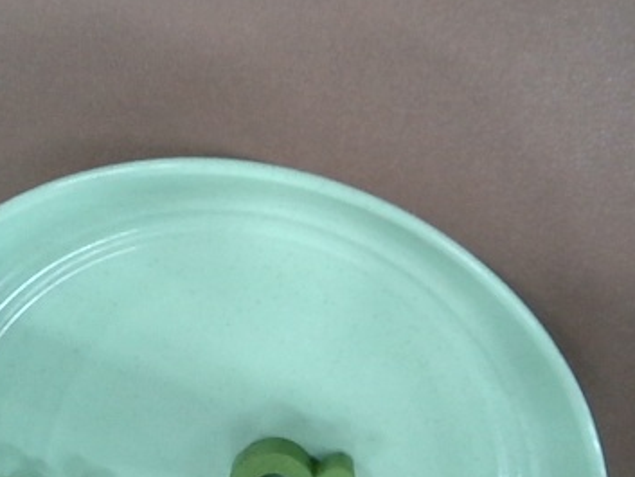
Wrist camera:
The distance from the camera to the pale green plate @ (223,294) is 18.0 cm.
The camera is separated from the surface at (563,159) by 17.4 cm.
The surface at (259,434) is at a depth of 18.8 cm.
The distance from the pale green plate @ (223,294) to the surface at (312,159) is 4.1 cm.
